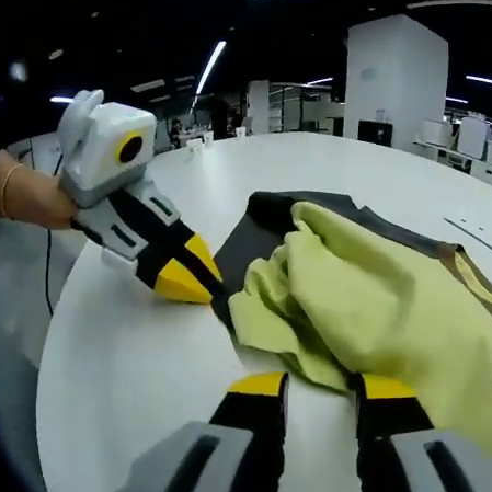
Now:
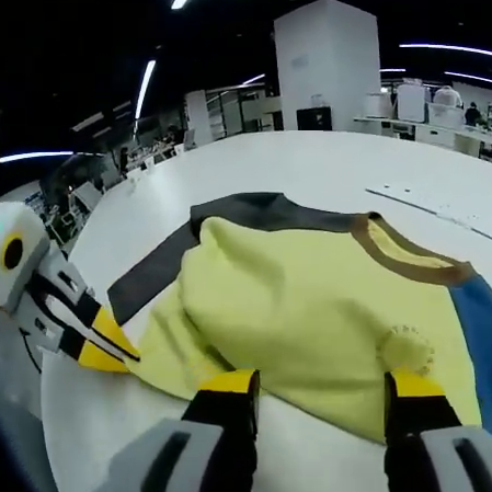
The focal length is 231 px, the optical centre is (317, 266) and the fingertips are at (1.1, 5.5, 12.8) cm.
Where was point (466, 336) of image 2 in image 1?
out of view
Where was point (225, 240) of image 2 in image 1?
[326, 235]
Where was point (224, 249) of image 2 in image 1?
[324, 244]
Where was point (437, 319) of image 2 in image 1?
out of view
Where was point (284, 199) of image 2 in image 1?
[367, 208]
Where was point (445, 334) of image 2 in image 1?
out of view
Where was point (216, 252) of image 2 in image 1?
[318, 243]
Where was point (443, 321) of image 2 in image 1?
out of view
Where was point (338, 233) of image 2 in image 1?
[428, 257]
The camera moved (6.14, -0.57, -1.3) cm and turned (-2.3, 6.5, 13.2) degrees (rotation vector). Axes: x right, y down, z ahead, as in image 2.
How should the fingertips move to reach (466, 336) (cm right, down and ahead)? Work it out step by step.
Same point in image 1: out of view, so can't triangulate
Estimated depth ≈ 13.3 cm
Right of the camera ≈ 10.5 cm
Down from the camera ≈ 5.0 cm
From the fingertips = (right, down, depth) − fingertips = (10.5, 5.0, 13.3) − (1.1, 5.5, 12.8) = (9.4, -0.5, 0.5) cm
Would the fingertips close on that exact spot? no
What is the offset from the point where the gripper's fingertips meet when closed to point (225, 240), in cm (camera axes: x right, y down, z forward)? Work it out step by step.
Same point in image 1: (326, 235)
Lens distortion: too large to triangulate
Estimated depth ≈ 19.5 cm
Right of the camera ≈ -8.2 cm
Down from the camera ≈ -2.3 cm
From the fingertips = (right, down, depth) − fingertips = (-8.2, -2.3, 19.5) − (1.1, 5.5, 12.8) = (-9.3, -7.8, 6.7) cm
Would the fingertips close on that exact spot? no
